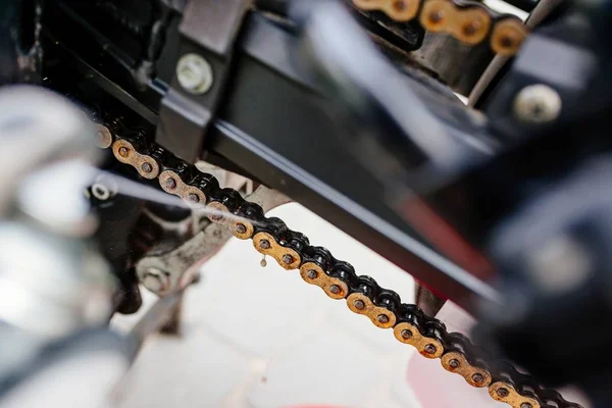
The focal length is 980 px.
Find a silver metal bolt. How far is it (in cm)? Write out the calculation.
Pixel: (538, 104)
Edge pixels: (514, 105), (560, 102)
Size in pixels = sqrt((560 - 514)**2 + (105 - 102)**2) = 46 px
Actual size ~ 2.0 cm
Distance from the camera = focal length * actual size / size in pixels = 980 * 2.0 / 46 = 42.6 cm
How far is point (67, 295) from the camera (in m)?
0.536
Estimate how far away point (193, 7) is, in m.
0.444
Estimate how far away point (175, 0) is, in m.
0.452
